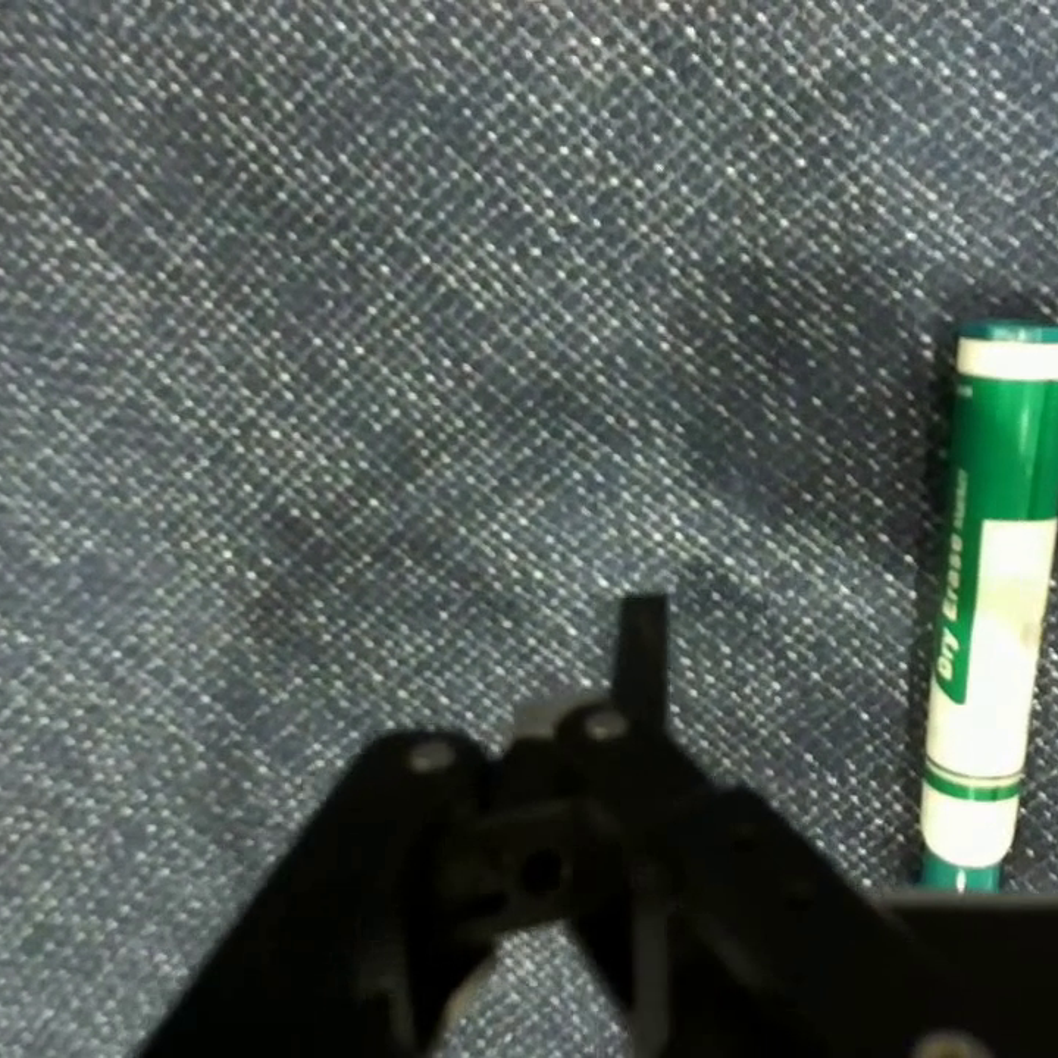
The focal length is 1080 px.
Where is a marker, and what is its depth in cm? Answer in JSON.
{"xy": [1004, 588], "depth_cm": 18.5}
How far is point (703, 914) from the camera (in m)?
0.087
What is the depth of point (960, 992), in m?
0.075
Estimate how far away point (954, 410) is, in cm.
18.5
